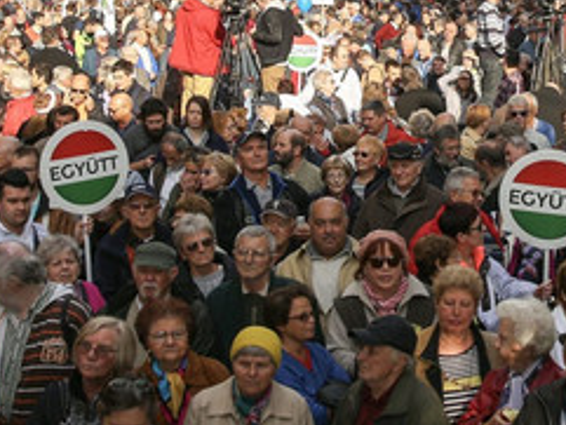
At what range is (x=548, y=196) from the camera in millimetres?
8277

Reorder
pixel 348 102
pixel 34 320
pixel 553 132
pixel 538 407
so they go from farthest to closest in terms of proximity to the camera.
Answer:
pixel 348 102 → pixel 553 132 → pixel 34 320 → pixel 538 407

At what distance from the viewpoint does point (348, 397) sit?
6010 mm

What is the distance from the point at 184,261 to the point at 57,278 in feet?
3.26

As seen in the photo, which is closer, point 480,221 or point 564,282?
point 564,282

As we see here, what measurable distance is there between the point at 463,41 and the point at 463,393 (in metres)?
13.5

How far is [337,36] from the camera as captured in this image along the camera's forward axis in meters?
20.8

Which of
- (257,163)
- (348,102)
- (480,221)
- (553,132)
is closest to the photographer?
(480,221)

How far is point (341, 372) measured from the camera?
22.4 feet

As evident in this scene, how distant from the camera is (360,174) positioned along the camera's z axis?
34.7ft

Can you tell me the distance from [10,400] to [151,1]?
2347 cm

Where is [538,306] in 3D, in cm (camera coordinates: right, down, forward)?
(104, 38, 639)

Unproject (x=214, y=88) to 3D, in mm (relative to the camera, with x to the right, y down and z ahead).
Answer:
(-757, -1390, 17660)

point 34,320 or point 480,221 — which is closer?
point 34,320

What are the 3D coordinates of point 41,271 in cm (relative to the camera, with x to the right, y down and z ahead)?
(-108, 26, 709)

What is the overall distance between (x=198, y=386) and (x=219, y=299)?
39.3 inches

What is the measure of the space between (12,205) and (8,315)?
171 cm

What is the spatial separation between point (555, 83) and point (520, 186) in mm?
9021

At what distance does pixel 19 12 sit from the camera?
78.1ft

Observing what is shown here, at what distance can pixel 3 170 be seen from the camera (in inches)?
374

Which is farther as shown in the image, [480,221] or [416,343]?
[480,221]

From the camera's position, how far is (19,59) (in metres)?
17.7

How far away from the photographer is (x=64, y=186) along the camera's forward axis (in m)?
8.59
